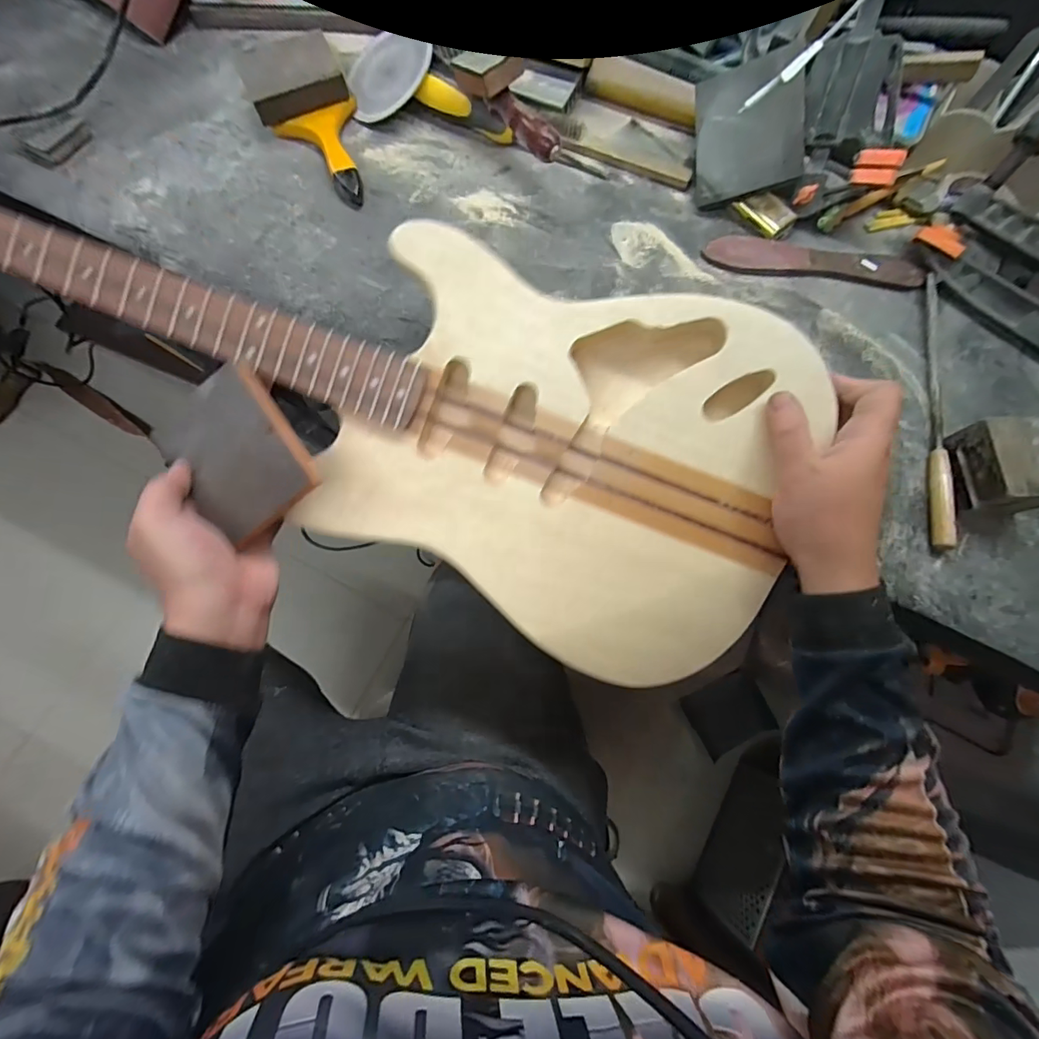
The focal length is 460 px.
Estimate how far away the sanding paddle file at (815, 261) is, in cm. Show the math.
Opposite edges: (702, 251), (926, 274)
True span ≈ 23.6 cm
Span in pixels = √((926 - 702)² + (274 - 251)²) = 225 px
Distance from the camera = focal length · true span / span in pixels = 460 · 23.6 / 225 = 48.2 cm
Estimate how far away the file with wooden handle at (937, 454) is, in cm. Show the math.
Opposite edges: (927, 274), (944, 552)
True span ≈ 26.1 cm
Span in pixels = √((944 - 927)² + (552 - 274)²) = 279 px
Distance from the camera = focal length · true span / span in pixels = 460 · 26.1 / 279 = 43.0 cm
